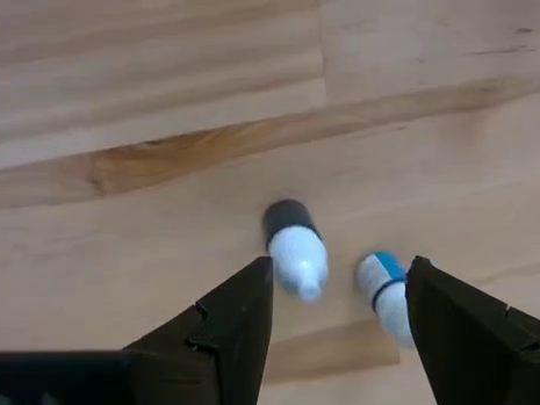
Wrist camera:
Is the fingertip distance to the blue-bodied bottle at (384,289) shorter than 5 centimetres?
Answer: yes
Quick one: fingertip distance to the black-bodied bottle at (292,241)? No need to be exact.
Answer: 2 centimetres
